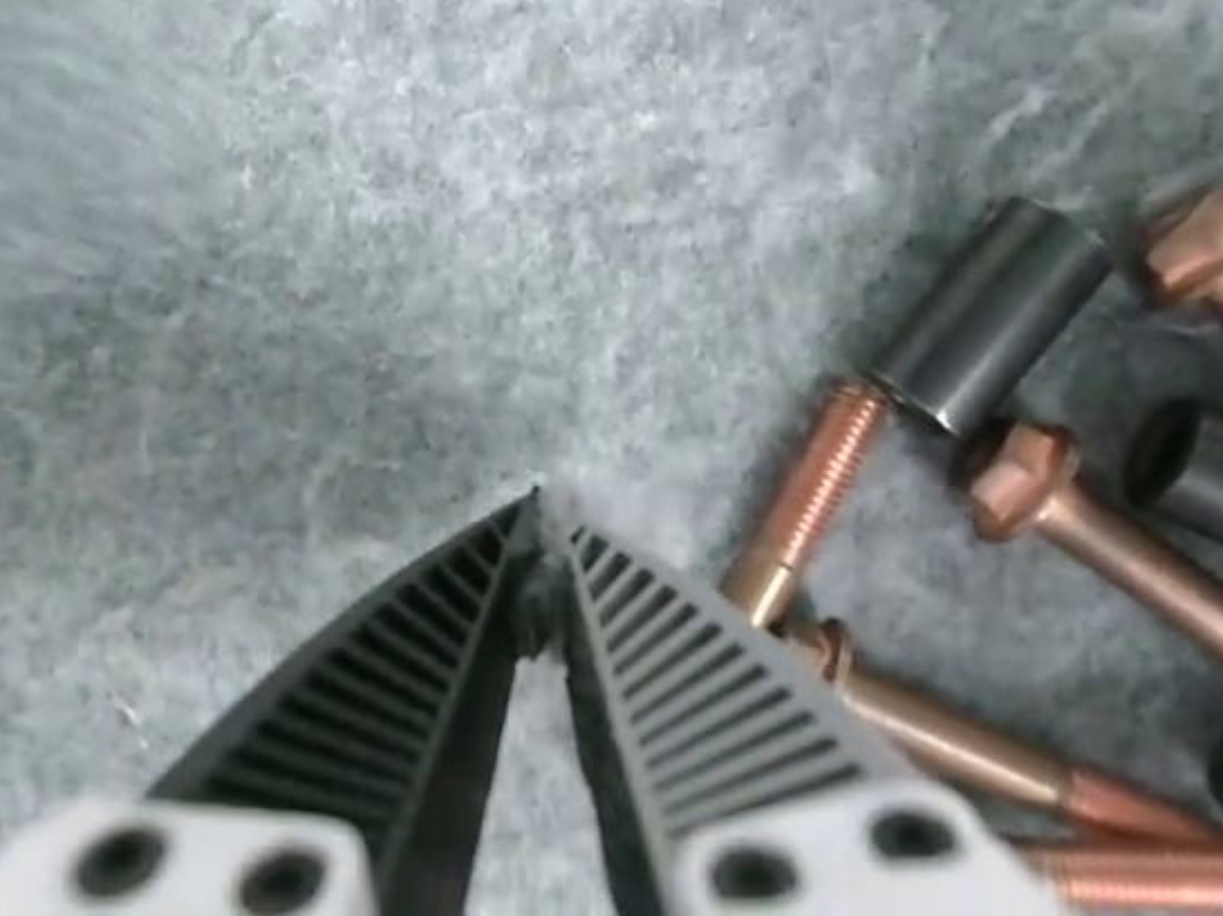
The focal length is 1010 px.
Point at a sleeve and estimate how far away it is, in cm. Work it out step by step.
Location: (993, 312)
Endpoints: (909, 410), (1072, 219)
Apparent size = sqrt((1072 - 909)**2 + (410 - 219)**2) = 251 px
Actual size ~ 3.4 cm
Depth = focal length * actual size / apparent size = 1010 * 3.4 / 251 = 13.7 cm
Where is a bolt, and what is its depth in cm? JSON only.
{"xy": [805, 500], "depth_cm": 14.9}
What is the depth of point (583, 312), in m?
0.160
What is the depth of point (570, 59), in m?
0.162
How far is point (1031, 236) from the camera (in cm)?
14.1
